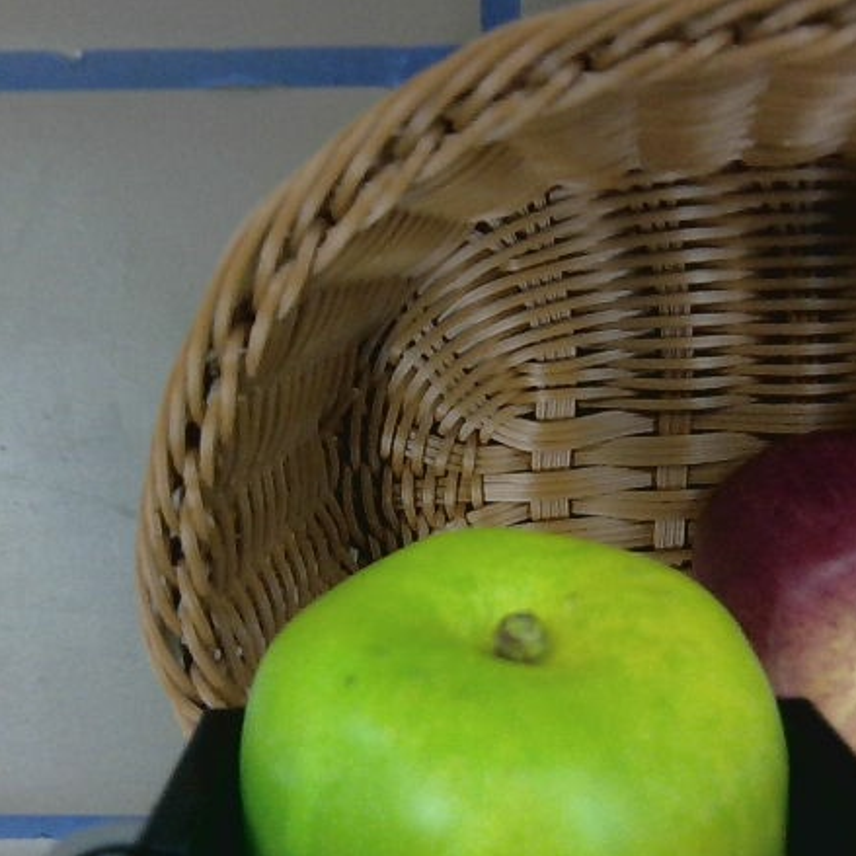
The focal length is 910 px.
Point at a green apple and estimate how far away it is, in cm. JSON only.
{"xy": [523, 700], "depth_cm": 12.0}
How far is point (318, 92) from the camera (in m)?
0.229
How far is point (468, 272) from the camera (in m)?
0.233
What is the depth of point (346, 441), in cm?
24.8
